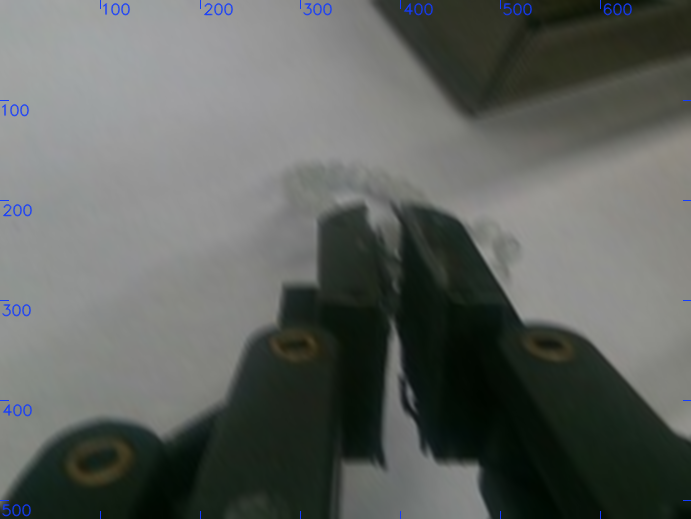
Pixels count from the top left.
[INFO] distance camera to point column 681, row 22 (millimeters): 190
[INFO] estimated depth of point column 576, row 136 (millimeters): 181
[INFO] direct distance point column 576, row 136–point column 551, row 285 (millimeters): 57
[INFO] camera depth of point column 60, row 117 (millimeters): 143
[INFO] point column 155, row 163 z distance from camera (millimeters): 142
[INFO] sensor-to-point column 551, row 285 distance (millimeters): 149
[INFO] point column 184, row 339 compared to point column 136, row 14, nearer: point column 184, row 339
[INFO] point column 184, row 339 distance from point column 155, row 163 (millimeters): 47
